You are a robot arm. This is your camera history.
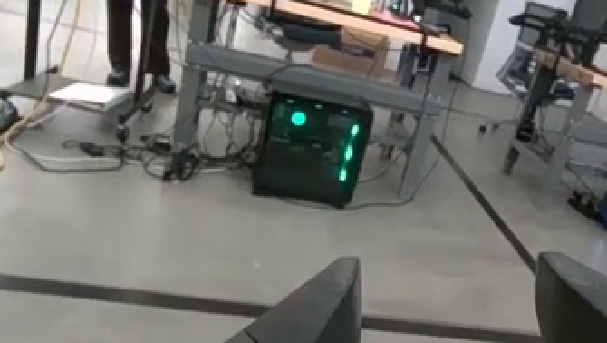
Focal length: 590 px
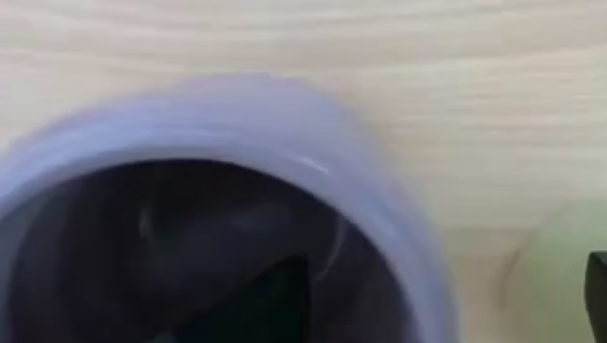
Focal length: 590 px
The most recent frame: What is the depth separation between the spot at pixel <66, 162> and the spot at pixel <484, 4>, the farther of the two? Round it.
0.1 metres
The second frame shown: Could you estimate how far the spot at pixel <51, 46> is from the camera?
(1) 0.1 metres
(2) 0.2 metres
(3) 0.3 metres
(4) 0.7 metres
(2) 0.2 metres
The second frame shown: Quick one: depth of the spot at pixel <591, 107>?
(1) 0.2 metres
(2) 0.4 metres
(1) 0.2 metres
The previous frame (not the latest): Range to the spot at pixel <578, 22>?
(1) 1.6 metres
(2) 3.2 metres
(2) 3.2 metres
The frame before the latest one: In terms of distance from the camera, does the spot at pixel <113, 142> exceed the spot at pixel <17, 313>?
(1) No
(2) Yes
(2) Yes
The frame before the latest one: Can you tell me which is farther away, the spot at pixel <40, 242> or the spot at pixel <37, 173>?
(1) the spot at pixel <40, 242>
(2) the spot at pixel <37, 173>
(2) the spot at pixel <37, 173>
